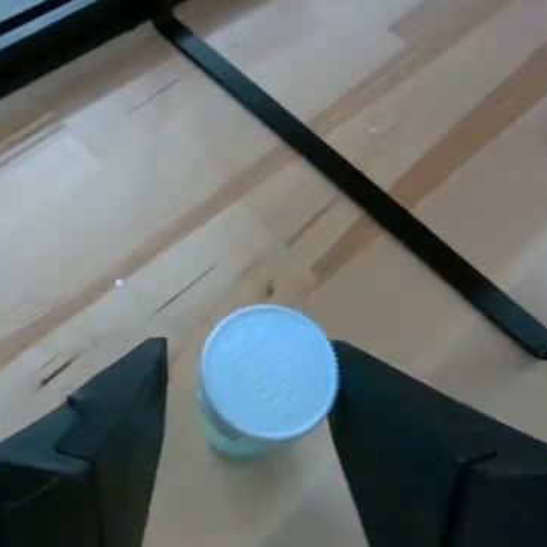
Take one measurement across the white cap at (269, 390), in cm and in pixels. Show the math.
Physical size ≈ 2.7 cm
Opposite edges: (249, 305), (282, 444)
Size in the image = √((282 − 249)² + (444 − 305)²) = 143 px
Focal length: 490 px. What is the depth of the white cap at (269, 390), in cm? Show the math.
Distance = focal length × physical size ÷ size in the image = 490 × 2.7 ÷ 143 = 9.3 cm
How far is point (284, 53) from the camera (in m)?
0.209
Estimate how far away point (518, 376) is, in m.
0.153
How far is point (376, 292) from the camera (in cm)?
16.2
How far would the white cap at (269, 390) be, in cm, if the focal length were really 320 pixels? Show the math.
Distance = focal length × physical size ÷ size in the image = 320 × 2.7 ÷ 143 = 6.0 cm
